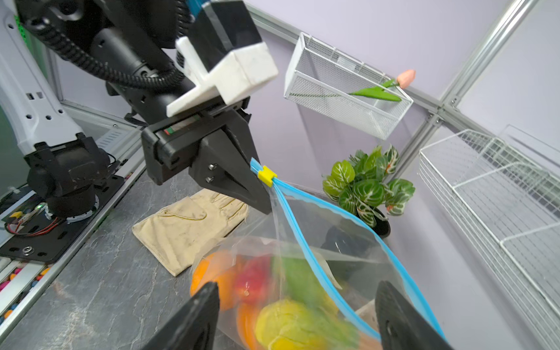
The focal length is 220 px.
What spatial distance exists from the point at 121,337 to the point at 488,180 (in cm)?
73.9

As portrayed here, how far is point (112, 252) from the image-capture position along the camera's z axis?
0.418 metres

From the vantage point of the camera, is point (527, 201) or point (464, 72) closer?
point (527, 201)

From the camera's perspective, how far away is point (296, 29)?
525 millimetres

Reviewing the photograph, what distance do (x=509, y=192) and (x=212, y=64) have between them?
1.953 ft

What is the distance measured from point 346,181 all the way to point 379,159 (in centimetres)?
7.7

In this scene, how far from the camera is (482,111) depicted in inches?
20.66

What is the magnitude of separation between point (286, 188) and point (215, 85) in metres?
0.077

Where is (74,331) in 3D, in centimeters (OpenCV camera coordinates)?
(-28.5, 20.3, 32.8)

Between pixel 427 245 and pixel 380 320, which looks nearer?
pixel 380 320

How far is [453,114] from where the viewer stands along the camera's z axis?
57.5 cm

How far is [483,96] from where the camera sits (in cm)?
53.1

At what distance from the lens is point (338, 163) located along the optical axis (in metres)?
0.358

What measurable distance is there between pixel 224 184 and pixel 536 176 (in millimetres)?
556

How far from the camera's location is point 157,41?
0.611 feet

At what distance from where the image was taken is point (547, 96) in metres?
0.401

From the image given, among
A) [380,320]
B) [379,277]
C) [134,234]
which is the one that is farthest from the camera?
[134,234]

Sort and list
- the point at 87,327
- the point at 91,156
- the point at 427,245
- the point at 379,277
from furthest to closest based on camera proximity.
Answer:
the point at 427,245 > the point at 91,156 > the point at 87,327 > the point at 379,277

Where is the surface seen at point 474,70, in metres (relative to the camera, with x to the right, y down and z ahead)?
(0.532, -0.265, 0.562)

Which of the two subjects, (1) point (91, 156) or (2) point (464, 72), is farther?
(2) point (464, 72)

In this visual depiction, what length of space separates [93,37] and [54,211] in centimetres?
35.3

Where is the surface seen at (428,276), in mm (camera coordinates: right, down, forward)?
(386, 246, 546)

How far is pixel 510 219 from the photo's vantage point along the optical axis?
1.342 feet
